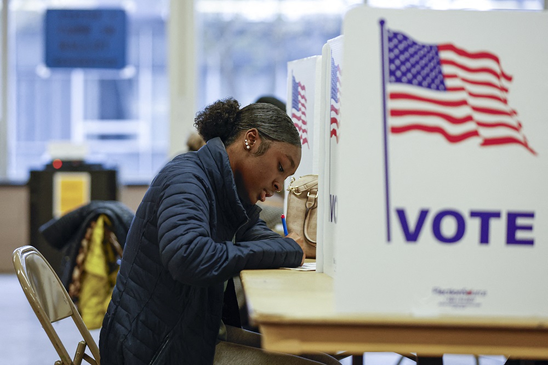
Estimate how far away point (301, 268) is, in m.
6.32
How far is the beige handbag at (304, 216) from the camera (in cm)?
656.4
